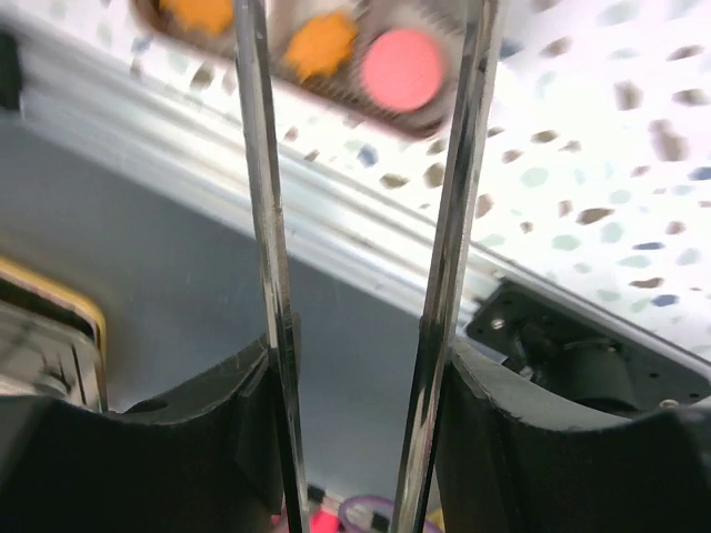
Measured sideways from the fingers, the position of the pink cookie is 23mm right.
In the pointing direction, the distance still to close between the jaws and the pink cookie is 165mm.
